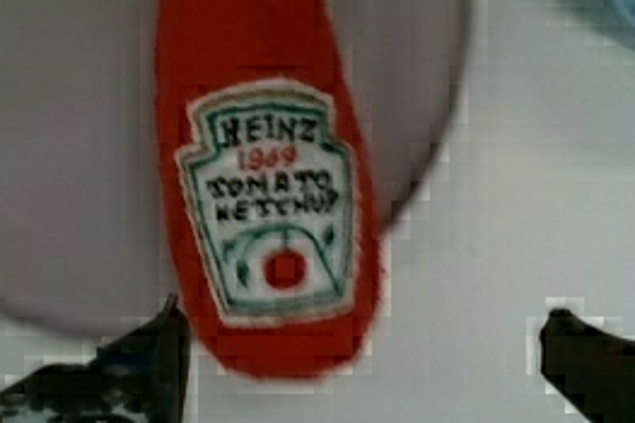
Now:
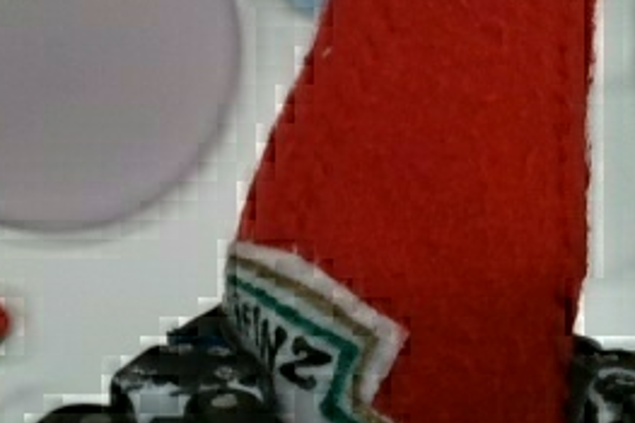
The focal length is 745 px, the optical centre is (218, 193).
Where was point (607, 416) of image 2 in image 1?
on the gripper
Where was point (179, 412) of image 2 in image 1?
on the gripper
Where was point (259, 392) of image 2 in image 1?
on the gripper
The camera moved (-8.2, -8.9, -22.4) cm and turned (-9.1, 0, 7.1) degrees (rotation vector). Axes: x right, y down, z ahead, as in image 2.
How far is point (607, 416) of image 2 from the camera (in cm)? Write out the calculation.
In image 1: it moves with the camera, so can't triangulate
Depth by eye: about 11.7 cm
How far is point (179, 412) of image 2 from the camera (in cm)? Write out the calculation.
In image 1: it moves with the camera, so can't triangulate
Depth by eye: about 11.0 cm
